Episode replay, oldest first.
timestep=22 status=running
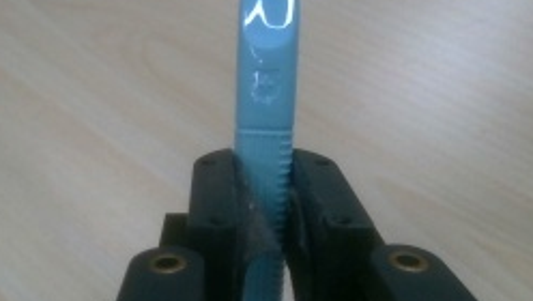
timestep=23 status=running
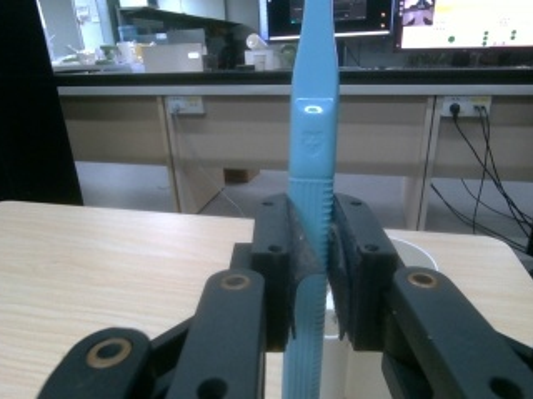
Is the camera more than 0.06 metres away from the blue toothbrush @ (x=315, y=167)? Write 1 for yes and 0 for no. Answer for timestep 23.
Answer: 1
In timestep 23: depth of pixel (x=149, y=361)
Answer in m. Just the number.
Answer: 0.058
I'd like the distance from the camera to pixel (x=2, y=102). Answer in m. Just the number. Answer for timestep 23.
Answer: 1.183
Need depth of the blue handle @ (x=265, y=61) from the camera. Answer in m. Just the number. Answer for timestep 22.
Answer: 0.089
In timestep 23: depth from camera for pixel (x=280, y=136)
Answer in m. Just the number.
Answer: 1.528
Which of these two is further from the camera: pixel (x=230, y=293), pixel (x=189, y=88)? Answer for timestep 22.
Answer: pixel (x=189, y=88)
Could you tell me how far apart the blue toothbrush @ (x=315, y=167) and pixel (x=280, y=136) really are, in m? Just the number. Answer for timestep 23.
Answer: 1.460
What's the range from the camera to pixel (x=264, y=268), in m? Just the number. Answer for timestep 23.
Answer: 0.074
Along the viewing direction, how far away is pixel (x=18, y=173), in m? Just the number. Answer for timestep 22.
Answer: 0.203
